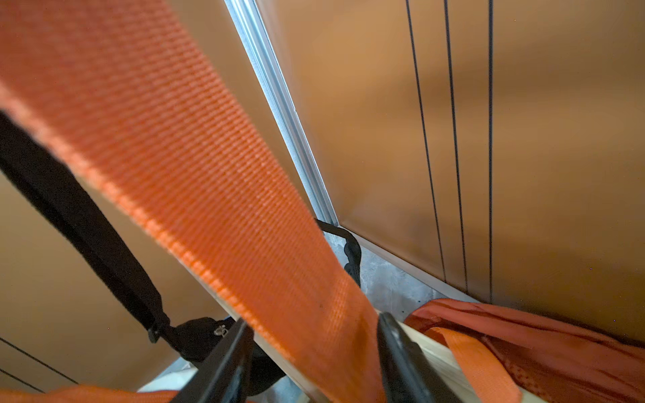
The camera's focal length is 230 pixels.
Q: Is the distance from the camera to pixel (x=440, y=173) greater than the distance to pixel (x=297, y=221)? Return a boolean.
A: True
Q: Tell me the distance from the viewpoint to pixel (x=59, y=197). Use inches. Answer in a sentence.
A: In this image, the depth of pixel (x=59, y=197) is roughly 5.3 inches.
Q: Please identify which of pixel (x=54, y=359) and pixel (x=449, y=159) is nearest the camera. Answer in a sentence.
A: Between pixel (x=54, y=359) and pixel (x=449, y=159), the one closer to the camera is pixel (x=449, y=159).
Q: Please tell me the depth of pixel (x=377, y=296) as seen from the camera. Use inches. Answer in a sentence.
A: The distance from the camera to pixel (x=377, y=296) is 17.1 inches.
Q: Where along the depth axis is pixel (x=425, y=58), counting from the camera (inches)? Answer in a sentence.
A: The distance from the camera to pixel (x=425, y=58) comes out to 9.7 inches.
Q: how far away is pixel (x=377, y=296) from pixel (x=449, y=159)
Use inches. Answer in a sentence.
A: The actual distance between pixel (x=449, y=159) and pixel (x=377, y=296) is close to 10.7 inches.
